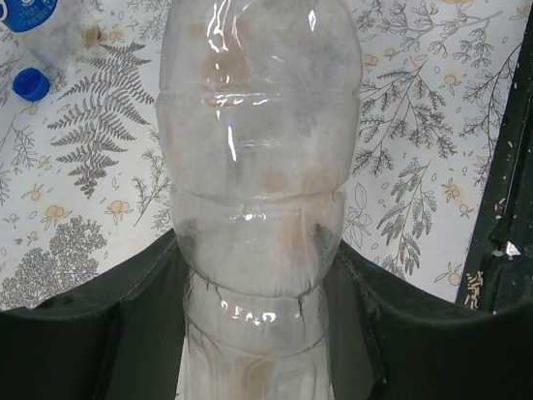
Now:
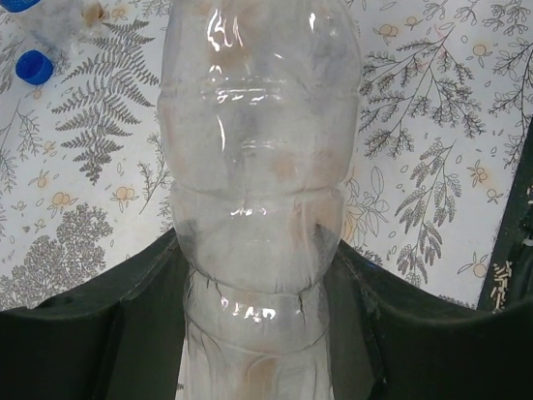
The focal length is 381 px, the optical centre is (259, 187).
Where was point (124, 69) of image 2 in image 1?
[120, 88]
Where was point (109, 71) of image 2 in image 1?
[106, 89]
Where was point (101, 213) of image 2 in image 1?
[95, 226]
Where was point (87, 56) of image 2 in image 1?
[84, 75]
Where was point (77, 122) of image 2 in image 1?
[73, 138]
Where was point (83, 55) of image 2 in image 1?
[80, 74]
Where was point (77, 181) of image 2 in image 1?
[72, 195]
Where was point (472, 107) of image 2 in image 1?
[445, 130]
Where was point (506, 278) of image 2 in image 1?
[478, 286]
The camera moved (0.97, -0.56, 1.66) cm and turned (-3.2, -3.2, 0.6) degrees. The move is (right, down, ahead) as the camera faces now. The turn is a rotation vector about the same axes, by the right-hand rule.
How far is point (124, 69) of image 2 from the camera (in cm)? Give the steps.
In image 1: (120, 88)
Lens distortion: small
Corrected for the turn = (120, 88) rotated by (3.2, 3.2, -0.6) degrees = (141, 68)
Parallax in x = 141 − 124 = 17 px
Pixels from centre = 141 − 259 = -118 px
Depth = (focal length × move right − pixels from centre × move ahead) ÷ parallax = (381 × 0.97 − (-118) × 1.66) ÷ 17 = (369.57 − (-195.88)) ÷ 17 = 565.45 ÷ 17 = 33.3 cm
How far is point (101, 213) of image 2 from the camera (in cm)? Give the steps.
In image 1: (95, 226)
Lens distortion: small
Corrected for the turn = (95, 226) rotated by (3.2, 3.2, -0.6) degrees = (121, 206)
Parallax in x = 121 − 101 = 20 px
Pixels from centre = 121 − 259 = -138 px
Depth = (focal length × move right − pixels from centre × move ahead) ÷ parallax = (381 × 0.97 − (-138) × 1.66) ÷ 20 = (369.57 − (-229.08)) ÷ 20 = 598.65 ÷ 20 = 29.9 cm
